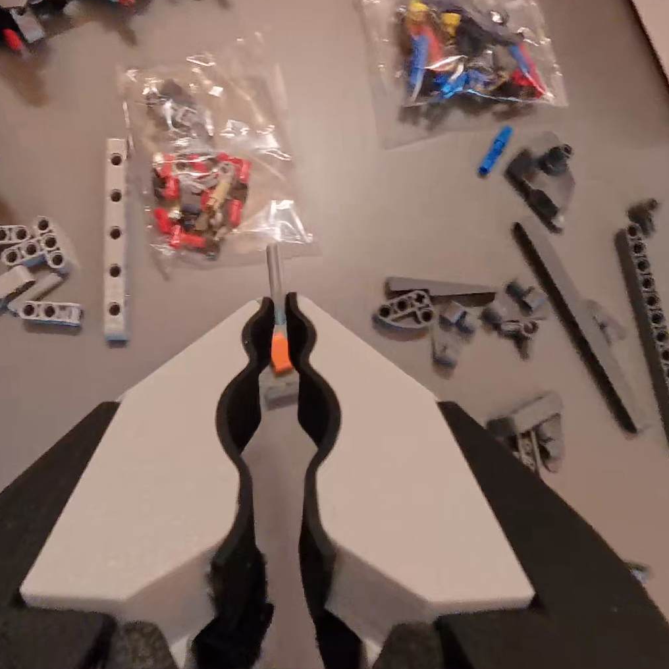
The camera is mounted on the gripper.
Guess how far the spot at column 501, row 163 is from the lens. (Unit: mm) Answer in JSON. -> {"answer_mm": 256}
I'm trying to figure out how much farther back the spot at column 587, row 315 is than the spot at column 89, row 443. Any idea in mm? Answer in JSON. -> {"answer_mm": 160}
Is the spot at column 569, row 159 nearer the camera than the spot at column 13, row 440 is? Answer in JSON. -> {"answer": false}
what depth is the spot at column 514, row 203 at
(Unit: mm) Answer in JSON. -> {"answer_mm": 254}
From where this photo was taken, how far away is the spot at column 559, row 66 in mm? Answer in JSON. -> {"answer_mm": 271}
